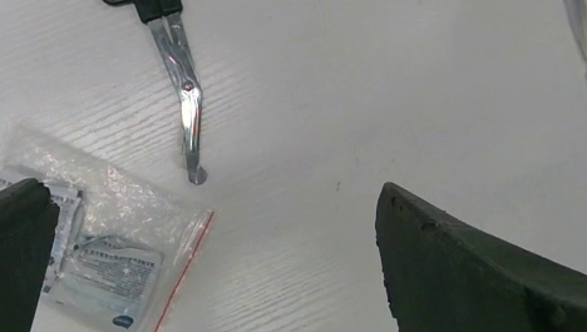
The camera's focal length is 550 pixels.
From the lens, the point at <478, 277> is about 9 centimetres away.
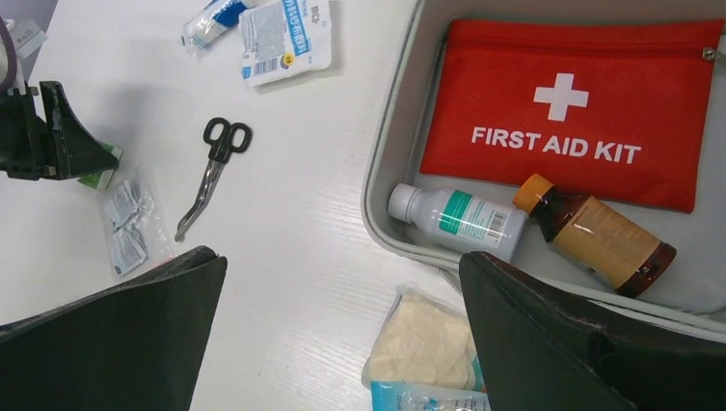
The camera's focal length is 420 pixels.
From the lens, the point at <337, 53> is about 43 centimetres away.
